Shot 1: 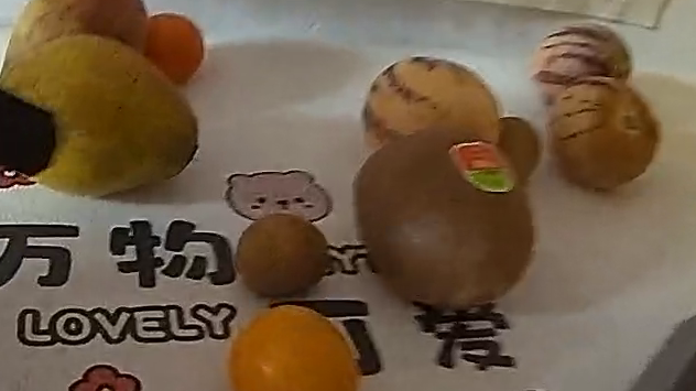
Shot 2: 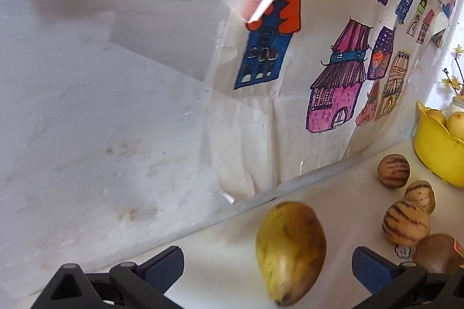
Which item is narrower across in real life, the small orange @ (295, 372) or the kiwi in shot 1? the small orange
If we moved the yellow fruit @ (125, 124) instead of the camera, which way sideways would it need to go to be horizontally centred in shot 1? right
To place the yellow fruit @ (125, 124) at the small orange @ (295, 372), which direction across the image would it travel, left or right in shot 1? right
